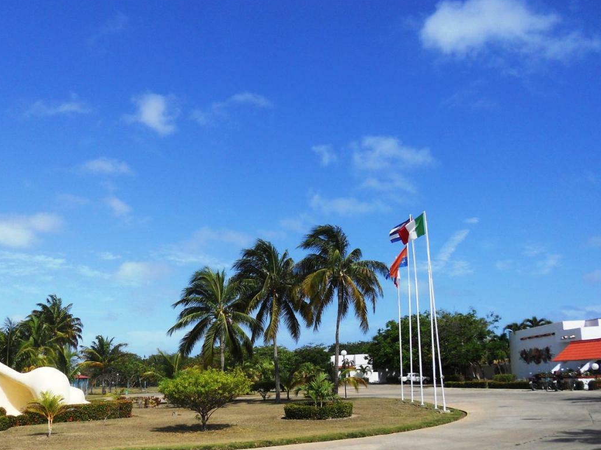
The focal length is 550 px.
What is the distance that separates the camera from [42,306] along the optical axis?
6175cm

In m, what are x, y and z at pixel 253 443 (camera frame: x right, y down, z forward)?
(-1.33, 6.23, 15.75)

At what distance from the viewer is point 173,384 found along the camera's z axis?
19935 millimetres

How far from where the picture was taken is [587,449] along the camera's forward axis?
12.3 m

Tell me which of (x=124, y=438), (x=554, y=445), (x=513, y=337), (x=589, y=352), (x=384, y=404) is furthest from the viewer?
(x=513, y=337)

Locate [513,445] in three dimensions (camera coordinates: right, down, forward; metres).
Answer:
(5.26, 5.45, 13.66)

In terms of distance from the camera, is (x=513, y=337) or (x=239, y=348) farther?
(x=513, y=337)

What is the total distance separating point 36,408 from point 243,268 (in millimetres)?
17385

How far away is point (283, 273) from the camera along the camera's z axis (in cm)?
3633

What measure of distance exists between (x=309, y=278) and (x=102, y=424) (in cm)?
1242

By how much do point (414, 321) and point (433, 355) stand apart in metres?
37.5

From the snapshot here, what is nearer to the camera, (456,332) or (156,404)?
(156,404)

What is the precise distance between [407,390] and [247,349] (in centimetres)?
1496

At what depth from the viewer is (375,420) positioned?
21295 millimetres

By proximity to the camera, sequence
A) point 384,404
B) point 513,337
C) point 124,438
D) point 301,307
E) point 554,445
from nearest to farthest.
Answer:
point 554,445, point 124,438, point 384,404, point 301,307, point 513,337

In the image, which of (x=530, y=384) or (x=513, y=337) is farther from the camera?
(x=513, y=337)

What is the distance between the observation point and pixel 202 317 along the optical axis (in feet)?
123

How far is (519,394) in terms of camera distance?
34675mm

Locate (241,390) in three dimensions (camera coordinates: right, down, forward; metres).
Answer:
(-2.19, 6.18, 20.59)

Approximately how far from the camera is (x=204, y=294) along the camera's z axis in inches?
1492

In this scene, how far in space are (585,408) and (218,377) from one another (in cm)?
1480

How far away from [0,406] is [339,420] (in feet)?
51.9

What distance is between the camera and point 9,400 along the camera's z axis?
2594 cm
